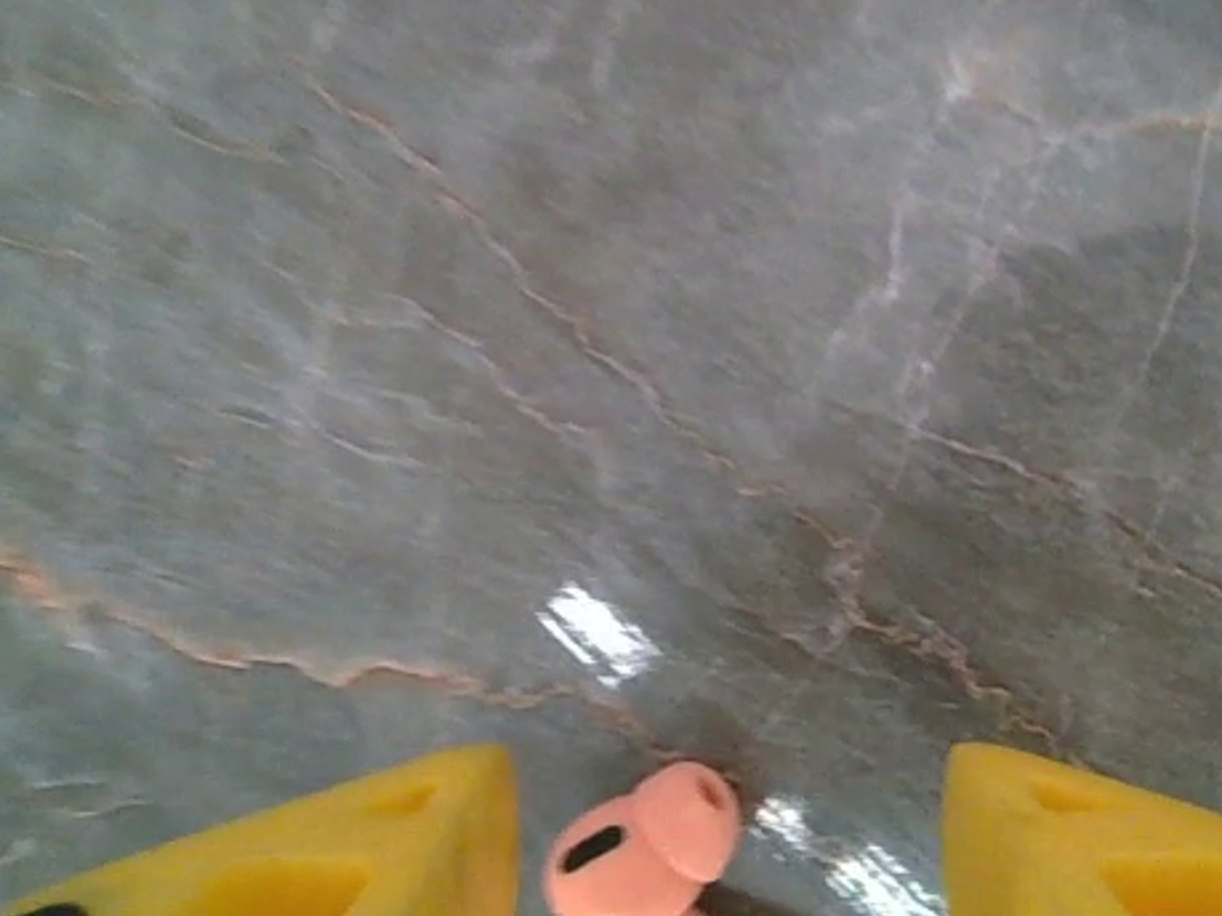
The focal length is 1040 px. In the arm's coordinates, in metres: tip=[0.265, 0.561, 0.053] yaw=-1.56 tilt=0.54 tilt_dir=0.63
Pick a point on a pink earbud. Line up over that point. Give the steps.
Pink earbud: at (629, 864)
Spot straight below the gripper: (805, 708)
Gap right in the image ≈ -0.017 m
Gap up in the image ≈ -0.017 m
Image right, in the arm's axes = (cos(yaw), sin(yaw)) = (cos(-1.56), sin(-1.56)) = (0.011, -1.000)
Image up, in the arm's axes = (-sin(yaw), cos(yaw)) = (1.000, 0.011)
Move = gap right · image right + gap up · image up = -0.017 · (0.011, -1.000) + (-0.017) · (1.000, 0.011) = (-0.017, 0.017) m
New position = tip + move = (0.265, 0.561) + (-0.017, 0.017) = (0.248, 0.578) m
Length of the move = √((-0.017)² + 0.017²) = 0.024 m
Lined up to begin with (within 0.02 m)? 0.024 ≥ 0.02, so no
